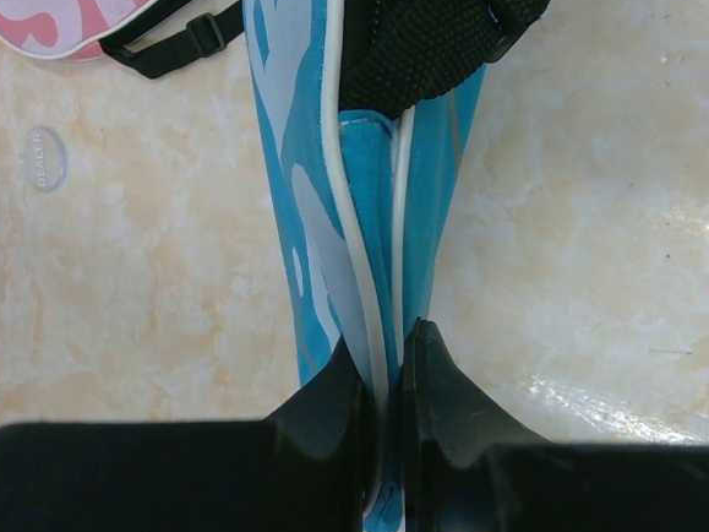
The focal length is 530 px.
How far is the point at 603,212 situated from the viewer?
26.2cm

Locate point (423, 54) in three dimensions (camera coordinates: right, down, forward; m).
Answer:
(0.012, -0.037, 0.092)

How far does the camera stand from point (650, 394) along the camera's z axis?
264 mm

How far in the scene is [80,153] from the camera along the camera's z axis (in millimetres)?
424

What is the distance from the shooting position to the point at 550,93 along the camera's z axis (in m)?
0.265

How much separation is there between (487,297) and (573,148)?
0.302ft

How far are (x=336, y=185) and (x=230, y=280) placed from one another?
0.298m

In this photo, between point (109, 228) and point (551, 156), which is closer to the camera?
point (551, 156)

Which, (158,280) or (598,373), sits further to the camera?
(158,280)

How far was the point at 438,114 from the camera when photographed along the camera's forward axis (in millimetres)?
104

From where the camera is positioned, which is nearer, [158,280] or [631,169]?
[631,169]

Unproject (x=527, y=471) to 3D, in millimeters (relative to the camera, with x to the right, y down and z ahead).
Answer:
(11, 13, 33)

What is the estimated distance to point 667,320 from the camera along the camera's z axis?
25.5 centimetres

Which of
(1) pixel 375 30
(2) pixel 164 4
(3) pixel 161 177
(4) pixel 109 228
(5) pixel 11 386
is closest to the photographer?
(1) pixel 375 30

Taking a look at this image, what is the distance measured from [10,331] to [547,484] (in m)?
0.568

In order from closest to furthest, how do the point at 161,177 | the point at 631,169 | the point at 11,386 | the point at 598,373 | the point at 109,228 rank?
the point at 631,169 < the point at 598,373 < the point at 161,177 < the point at 109,228 < the point at 11,386

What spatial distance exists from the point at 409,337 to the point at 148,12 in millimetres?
334

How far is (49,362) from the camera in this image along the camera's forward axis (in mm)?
480

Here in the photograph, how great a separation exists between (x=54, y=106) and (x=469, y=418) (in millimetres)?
457

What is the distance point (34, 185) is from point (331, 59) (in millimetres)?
443

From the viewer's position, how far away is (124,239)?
1.367ft

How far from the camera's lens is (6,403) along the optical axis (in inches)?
20.44

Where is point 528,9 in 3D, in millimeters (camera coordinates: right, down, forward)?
(32, -48, 95)
